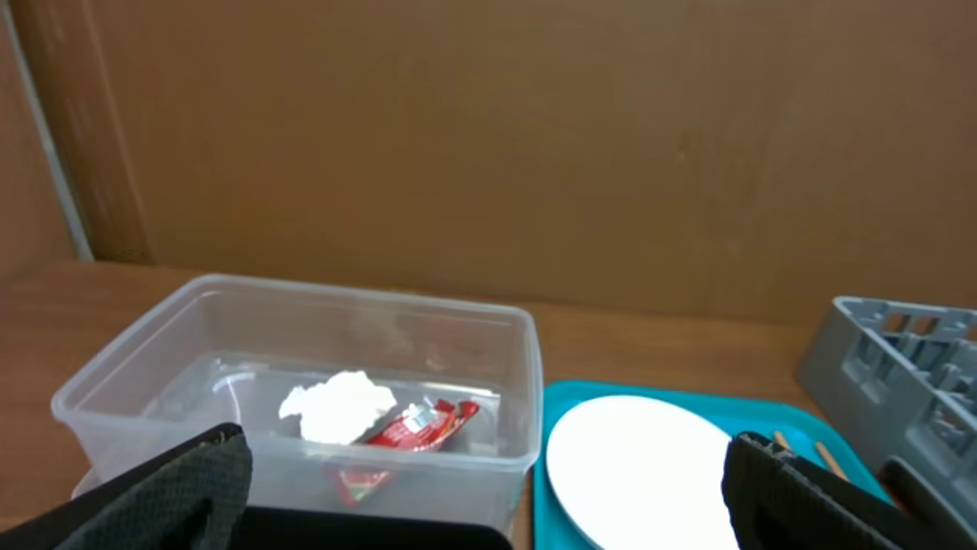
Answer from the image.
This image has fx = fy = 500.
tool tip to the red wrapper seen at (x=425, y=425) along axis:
10.6 inches
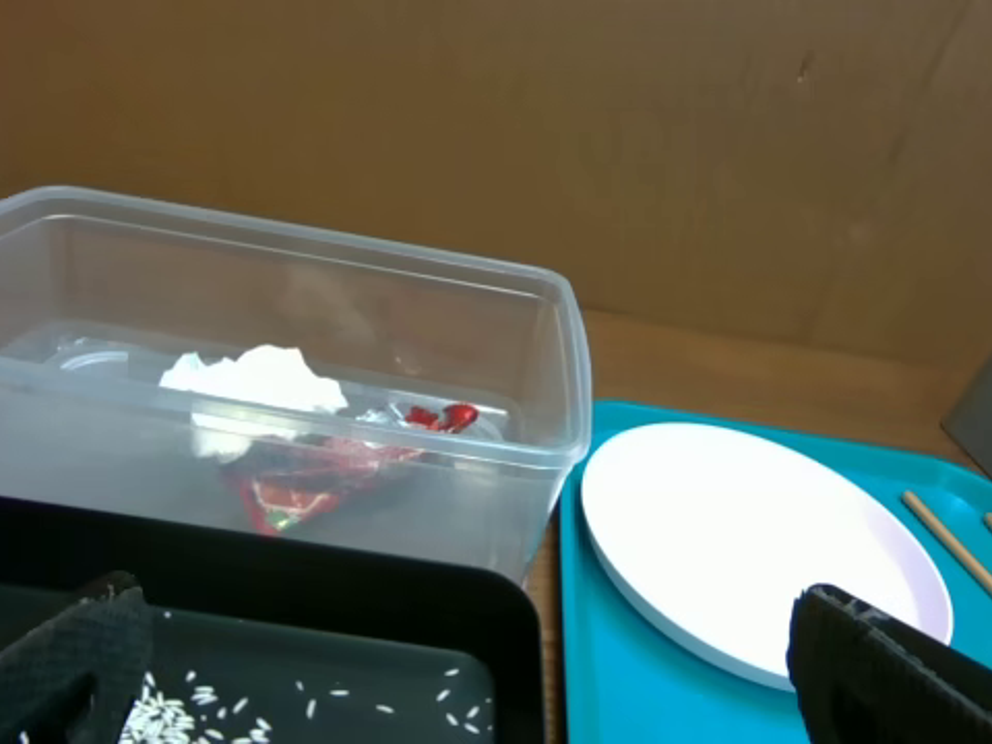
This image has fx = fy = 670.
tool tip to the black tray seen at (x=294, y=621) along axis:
5.2 inches
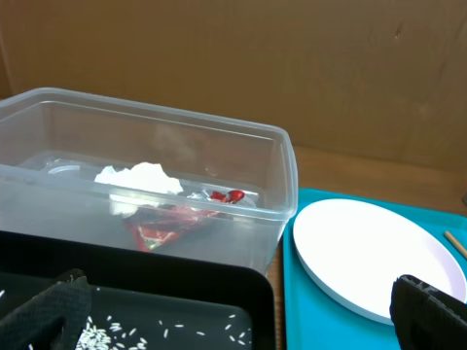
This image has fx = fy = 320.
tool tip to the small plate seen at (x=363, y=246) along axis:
9.0 inches
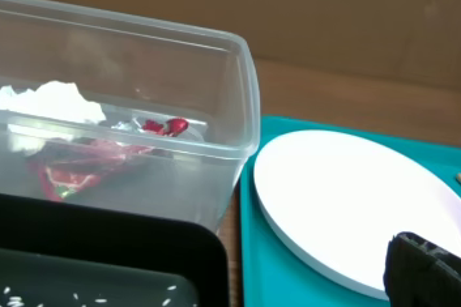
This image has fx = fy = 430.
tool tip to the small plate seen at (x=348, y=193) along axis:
9.0 inches
